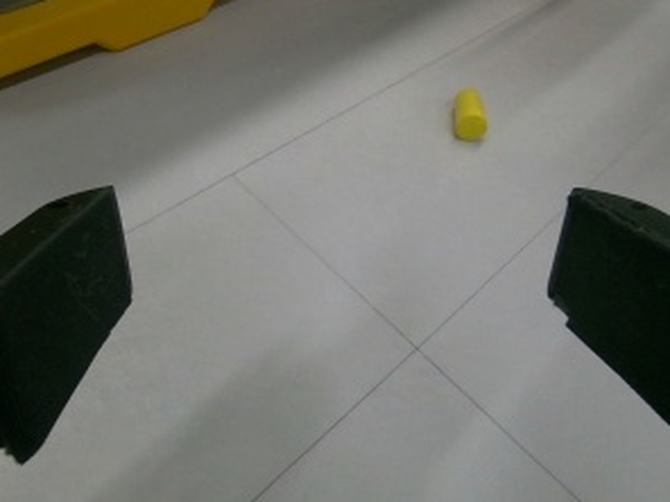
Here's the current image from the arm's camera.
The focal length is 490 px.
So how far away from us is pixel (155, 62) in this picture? Approx. 22 cm.
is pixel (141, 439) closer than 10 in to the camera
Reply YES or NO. YES.
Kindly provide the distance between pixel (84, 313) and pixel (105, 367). Approx. 6 cm.
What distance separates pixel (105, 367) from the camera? Approx. 14 cm.
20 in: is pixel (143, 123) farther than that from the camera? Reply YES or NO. NO.
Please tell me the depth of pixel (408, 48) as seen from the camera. Approx. 25 cm.
